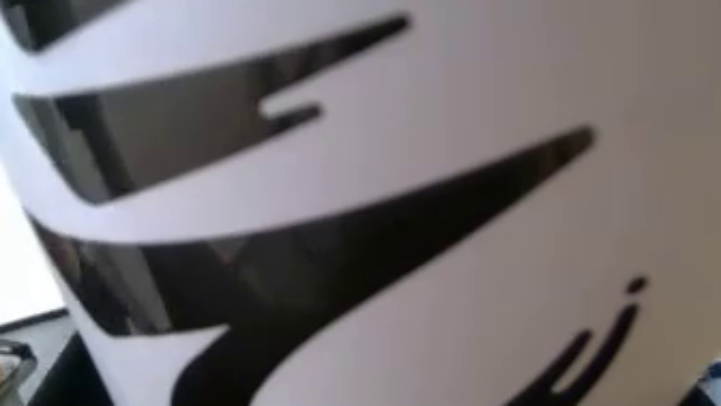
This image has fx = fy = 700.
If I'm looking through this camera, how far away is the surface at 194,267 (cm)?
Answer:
The surface at 194,267 sits about 5.0 cm away.
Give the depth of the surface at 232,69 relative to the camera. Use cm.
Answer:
Its depth is about 4.3 cm.
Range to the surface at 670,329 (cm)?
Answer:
Roughly 5.7 cm.
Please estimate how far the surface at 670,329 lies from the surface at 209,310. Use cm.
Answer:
Estimated: 3.6 cm.
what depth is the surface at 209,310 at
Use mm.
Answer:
Depth: 52 mm.
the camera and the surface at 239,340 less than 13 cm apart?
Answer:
yep
